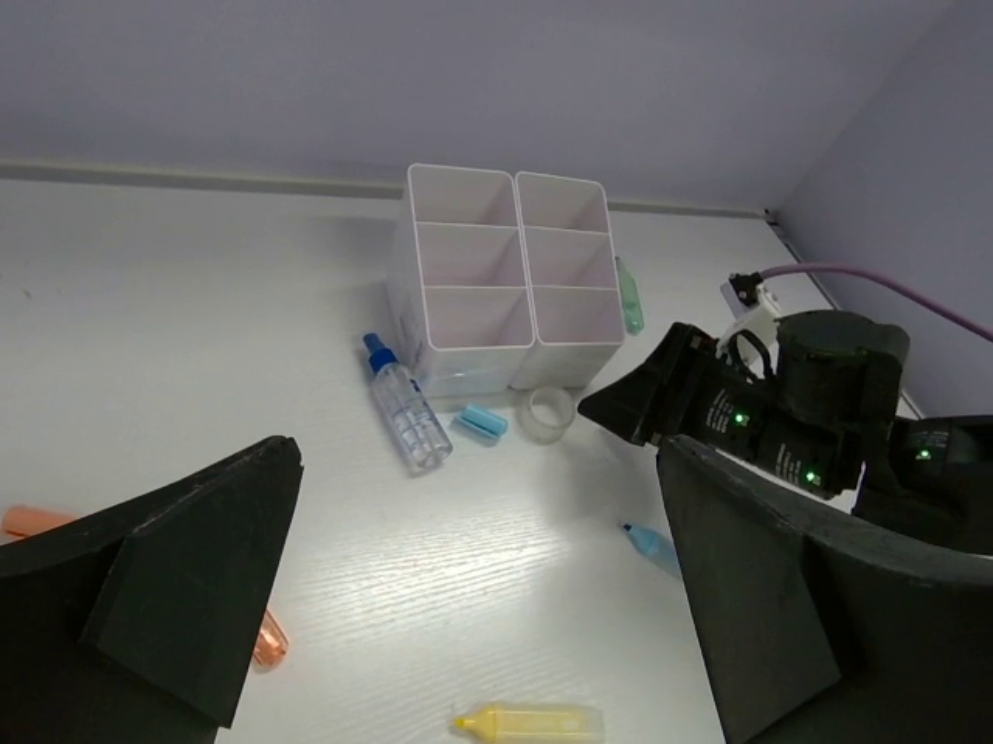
Relative to the TCP, is the orange highlighter off to the right?
No.

How much more must the gripper move forward for its fingers to be level with the orange highlighter? Give it in cm. Round it. Just the number.
8

